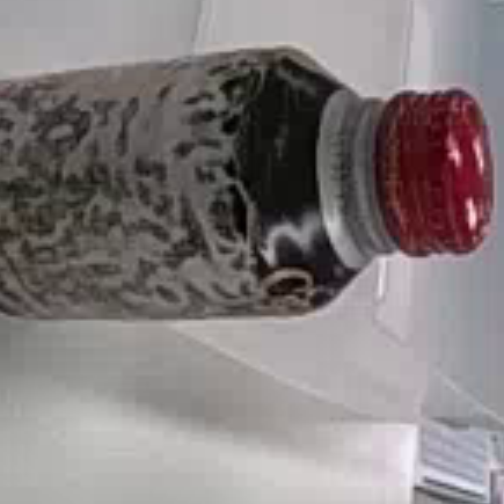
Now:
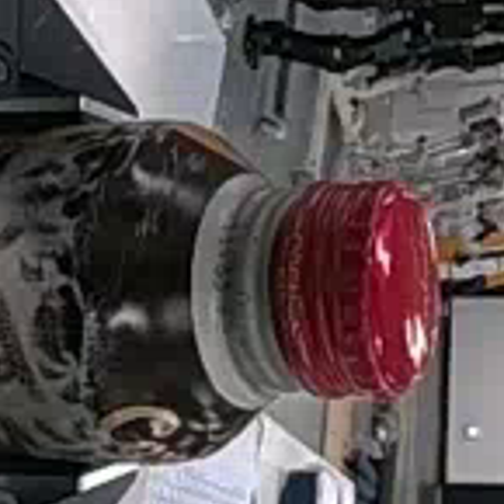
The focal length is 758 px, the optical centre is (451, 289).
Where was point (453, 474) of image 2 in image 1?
out of view
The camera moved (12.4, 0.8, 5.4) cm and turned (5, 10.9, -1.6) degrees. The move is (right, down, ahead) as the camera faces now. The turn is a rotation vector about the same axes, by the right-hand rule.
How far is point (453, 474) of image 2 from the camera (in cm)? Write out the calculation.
Match in image 1: out of view, so can't triangulate
Depth by eye ≈ 756.2 cm
